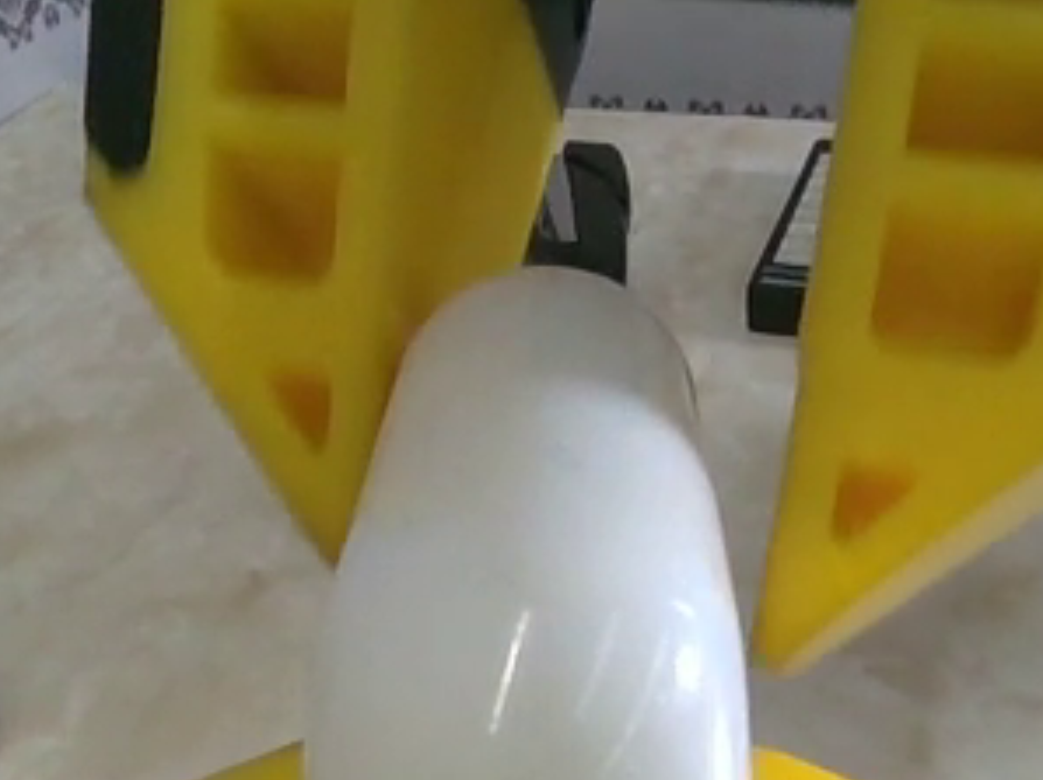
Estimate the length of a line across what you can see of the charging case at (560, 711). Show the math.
True size ≈ 2.1 cm
Edges: (313, 711), (747, 711)
Size in pixels = 747 - 313 = 434 px
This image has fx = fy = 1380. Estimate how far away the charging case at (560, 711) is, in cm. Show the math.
Distance from the camera = focal length · true size / size in pixels = 1380 · 2.1 / 434 = 6.7 cm
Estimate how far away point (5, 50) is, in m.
0.78
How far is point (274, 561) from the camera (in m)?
0.42
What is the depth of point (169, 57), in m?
0.10
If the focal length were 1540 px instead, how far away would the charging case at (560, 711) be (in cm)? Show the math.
Distance from the camera = focal length · true size / size in pixels = 1540 · 2.1 / 434 = 7.5 cm
